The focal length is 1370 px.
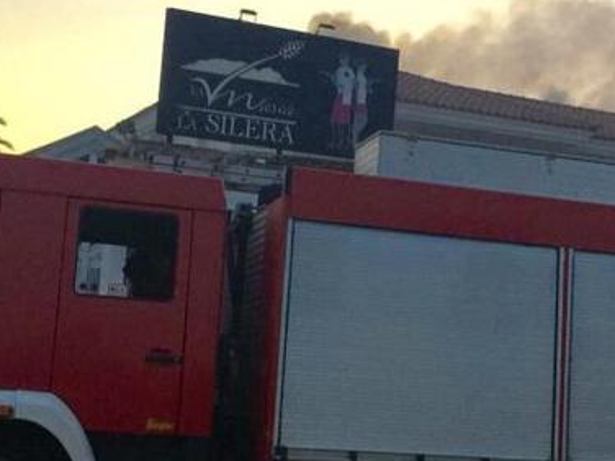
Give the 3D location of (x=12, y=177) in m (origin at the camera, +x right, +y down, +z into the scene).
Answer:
(-1.91, -0.34, 9.11)

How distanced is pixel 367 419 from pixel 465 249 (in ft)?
4.61

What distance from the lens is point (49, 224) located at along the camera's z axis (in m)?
9.10

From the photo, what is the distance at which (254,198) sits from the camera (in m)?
12.3

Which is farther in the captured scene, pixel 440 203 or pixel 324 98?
pixel 324 98

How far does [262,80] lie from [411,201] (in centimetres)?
1646

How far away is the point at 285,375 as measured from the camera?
9.11 m

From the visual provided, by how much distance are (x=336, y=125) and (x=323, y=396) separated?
669 inches

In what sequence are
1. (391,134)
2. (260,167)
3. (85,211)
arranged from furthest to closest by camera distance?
(260,167) → (391,134) → (85,211)

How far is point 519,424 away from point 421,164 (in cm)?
213

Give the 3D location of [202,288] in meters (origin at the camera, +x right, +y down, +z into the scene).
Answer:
(-0.70, 0.39, 9.24)

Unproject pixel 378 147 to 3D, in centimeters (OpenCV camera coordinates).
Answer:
(56, -65, 1081)

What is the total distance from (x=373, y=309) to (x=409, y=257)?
0.46 meters

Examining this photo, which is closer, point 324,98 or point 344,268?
point 344,268

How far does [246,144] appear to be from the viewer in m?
25.7

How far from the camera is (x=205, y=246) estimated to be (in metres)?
9.29

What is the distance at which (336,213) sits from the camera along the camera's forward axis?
30.8 ft

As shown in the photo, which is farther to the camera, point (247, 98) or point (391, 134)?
point (247, 98)

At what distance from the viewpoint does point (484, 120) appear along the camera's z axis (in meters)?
28.7

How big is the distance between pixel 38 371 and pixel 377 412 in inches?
88.3

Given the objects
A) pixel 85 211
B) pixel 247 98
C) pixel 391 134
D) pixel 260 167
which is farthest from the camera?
pixel 247 98

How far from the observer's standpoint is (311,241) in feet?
30.5

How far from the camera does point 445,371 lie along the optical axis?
9433 mm
